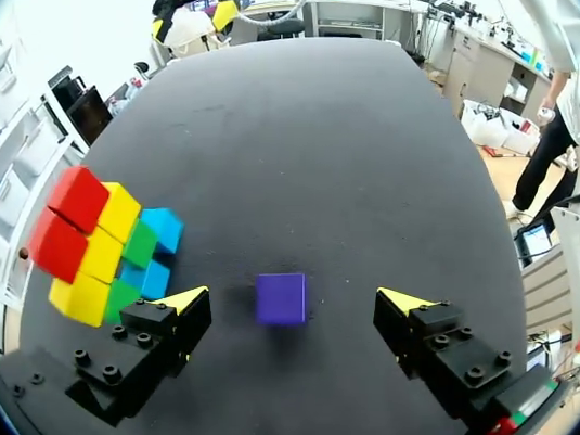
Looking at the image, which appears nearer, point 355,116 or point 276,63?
point 355,116

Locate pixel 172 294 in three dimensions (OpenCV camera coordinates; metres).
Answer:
(-0.099, 0.066, 0.167)

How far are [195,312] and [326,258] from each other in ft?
0.364

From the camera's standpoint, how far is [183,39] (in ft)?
4.175

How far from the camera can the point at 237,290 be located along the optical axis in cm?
16.6

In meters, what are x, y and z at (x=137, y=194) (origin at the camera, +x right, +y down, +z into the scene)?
(-0.187, -0.026, 0.233)

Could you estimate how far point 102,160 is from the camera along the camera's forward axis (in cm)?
29.4

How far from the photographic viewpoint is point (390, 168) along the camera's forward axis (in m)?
0.212

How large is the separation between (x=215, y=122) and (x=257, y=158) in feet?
0.365

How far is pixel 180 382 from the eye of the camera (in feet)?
0.418

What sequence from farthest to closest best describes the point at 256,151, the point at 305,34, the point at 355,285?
the point at 305,34, the point at 256,151, the point at 355,285

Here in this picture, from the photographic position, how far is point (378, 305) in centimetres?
10.3

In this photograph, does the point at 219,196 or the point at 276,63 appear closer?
the point at 219,196

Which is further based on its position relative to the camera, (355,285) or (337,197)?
(337,197)

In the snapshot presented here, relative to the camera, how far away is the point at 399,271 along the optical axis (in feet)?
0.524

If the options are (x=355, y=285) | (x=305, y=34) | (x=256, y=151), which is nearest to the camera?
(x=355, y=285)

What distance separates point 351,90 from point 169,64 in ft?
1.980

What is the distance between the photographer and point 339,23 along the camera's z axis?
174.0 cm

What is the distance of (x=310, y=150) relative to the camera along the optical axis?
23.6 centimetres

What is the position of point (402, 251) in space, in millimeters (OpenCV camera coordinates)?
(91, 28, 168)

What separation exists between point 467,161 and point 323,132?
183mm

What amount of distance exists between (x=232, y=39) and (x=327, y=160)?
2849 millimetres

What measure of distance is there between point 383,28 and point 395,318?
8.717 ft
